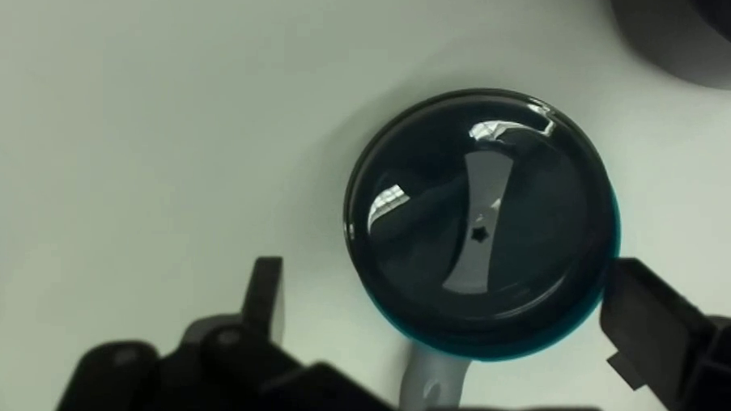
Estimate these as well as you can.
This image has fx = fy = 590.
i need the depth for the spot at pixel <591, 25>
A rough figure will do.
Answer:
Maybe 27 cm.
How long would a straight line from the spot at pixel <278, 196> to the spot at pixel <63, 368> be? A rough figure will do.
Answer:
The distance is about 16 cm.
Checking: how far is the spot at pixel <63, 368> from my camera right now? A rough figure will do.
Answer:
Around 32 cm.
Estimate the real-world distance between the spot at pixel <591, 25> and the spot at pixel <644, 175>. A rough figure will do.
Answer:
About 7 cm apart.
